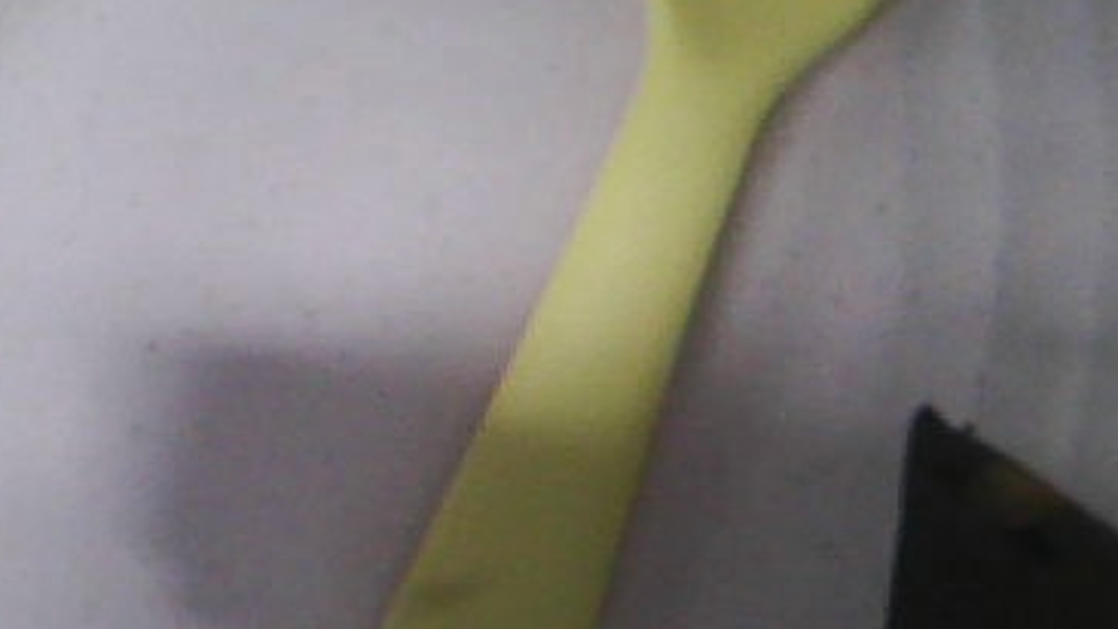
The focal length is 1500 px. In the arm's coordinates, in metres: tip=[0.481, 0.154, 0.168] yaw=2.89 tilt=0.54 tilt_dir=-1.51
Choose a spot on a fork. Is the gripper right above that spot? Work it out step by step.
Fork: at (704, 224)
Where the gripper would land: (475, 533)
Gap right in the picture ≈ 0.023 m
Gap up in the picture ≈ 0.030 m
Picture right, in the arm's axes = (cos(yaw), sin(yaw)) = (cos(2.89), sin(2.89)) = (-0.969, 0.249)
Picture up, in the arm's axes = (-sin(yaw), cos(yaw)) = (-0.249, -0.969)
Move = gap right × picture right + gap up × picture up = 0.023 × (-0.969, 0.249) + 0.030 × (-0.249, -0.969) = (-0.030, -0.023) m
New position = tip + move = (0.481, 0.154) + (-0.030, -0.023) = (0.451, 0.131) m
Distance to move = √((-0.030)² + (-0.023)²) = 0.038 m
Lined up (within 0.02 m)? 0.038 ≥ 0.02, so no
